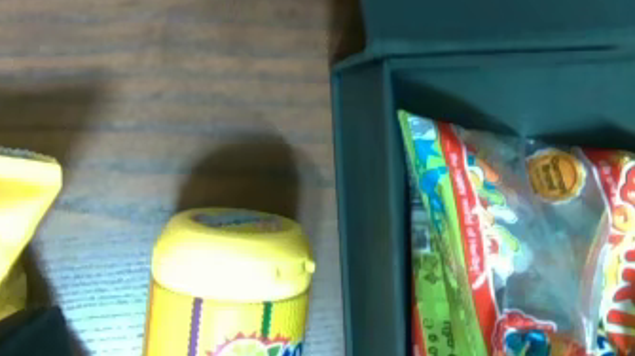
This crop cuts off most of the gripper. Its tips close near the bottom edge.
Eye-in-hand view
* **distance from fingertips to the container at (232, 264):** 0.11 m.
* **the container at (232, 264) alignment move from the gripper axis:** 0.04 m left and 0.06 m down.
